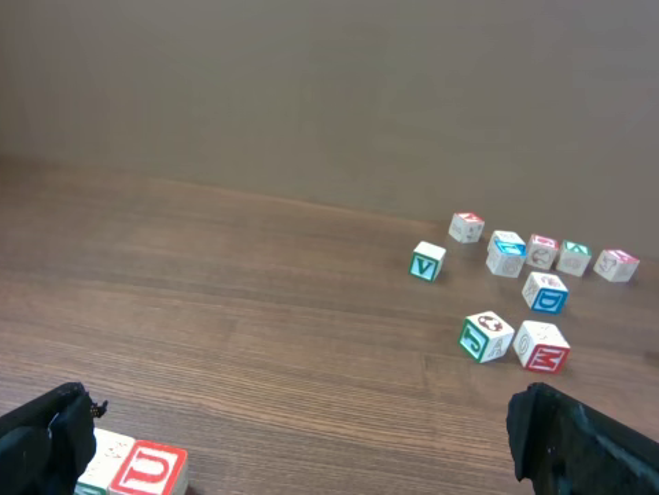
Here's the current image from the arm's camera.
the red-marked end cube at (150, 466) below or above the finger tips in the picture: below
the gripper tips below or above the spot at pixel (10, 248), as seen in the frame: below
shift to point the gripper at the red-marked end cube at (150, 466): left: 83 mm; down: 132 mm
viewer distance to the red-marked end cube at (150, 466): 232 mm
